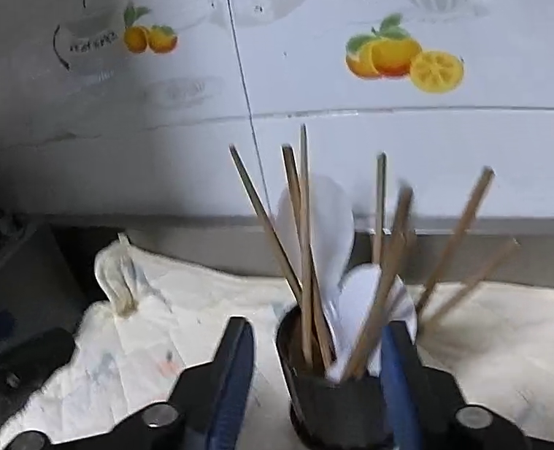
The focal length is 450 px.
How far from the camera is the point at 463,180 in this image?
1.265ft

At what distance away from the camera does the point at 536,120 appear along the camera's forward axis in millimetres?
331

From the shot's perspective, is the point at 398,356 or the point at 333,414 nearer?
the point at 398,356

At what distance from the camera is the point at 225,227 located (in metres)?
0.472

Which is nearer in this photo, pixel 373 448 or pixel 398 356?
pixel 398 356

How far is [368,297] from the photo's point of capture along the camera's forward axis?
0.877ft

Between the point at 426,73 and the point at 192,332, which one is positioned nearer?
the point at 426,73

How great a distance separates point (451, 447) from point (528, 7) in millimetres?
344

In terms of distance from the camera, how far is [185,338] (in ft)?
1.623

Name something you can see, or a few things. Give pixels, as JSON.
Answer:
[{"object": "white spoon", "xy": [367, 302]}]

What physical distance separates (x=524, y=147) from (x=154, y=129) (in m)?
0.372

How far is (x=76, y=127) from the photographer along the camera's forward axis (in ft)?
1.643

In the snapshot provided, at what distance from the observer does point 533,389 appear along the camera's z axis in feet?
1.109

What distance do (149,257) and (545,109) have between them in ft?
1.484

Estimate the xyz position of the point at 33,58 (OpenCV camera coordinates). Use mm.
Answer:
(-303, -200, 465)

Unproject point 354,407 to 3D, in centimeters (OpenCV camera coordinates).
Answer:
(5.2, 12.8, 29.3)

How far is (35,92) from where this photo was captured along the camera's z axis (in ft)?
1.617

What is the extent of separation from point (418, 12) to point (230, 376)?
1.084ft
